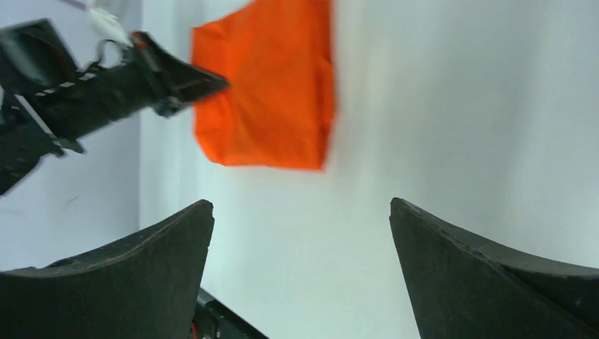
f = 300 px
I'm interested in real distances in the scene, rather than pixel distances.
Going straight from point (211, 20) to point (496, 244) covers 51.5 cm.
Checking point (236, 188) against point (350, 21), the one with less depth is point (350, 21).
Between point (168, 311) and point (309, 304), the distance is 30.4 cm.
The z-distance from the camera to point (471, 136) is 24.7 cm.
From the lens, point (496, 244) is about 8.8 cm away.
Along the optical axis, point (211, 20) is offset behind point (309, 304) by 10.9 cm.
